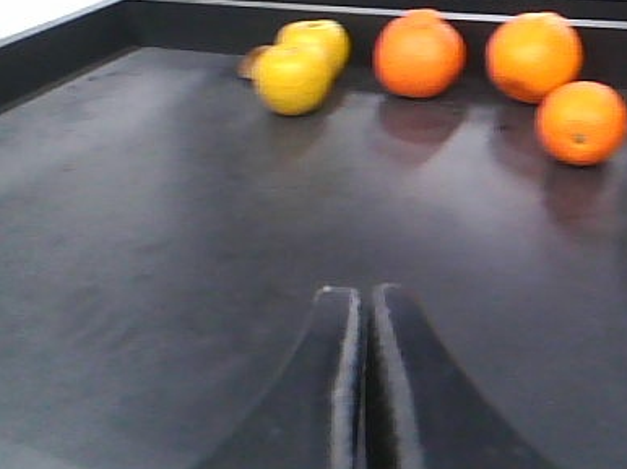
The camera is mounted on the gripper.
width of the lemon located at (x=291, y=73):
85 mm
